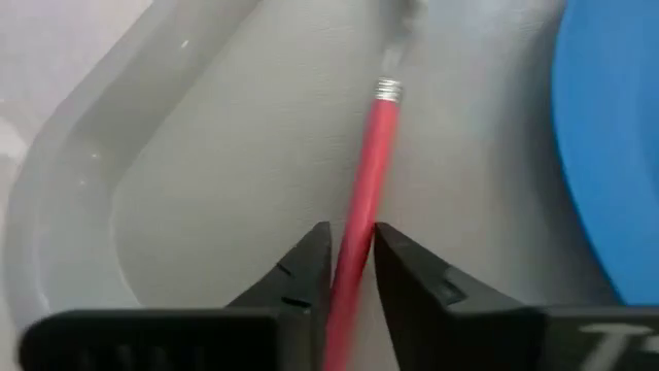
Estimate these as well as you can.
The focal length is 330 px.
Query: Camera distance of the plate located at (x=618, y=134)?
Result: 10.8 centimeters
Query: Say the depth of the tray located at (x=71, y=164).
Result: 11.3 centimeters
Query: distance from camera to pixel (x=158, y=106)?
Result: 12.5 centimeters
Query: In this picture, how far from the camera is pixel (x=610, y=102)?
Result: 11.0 centimeters
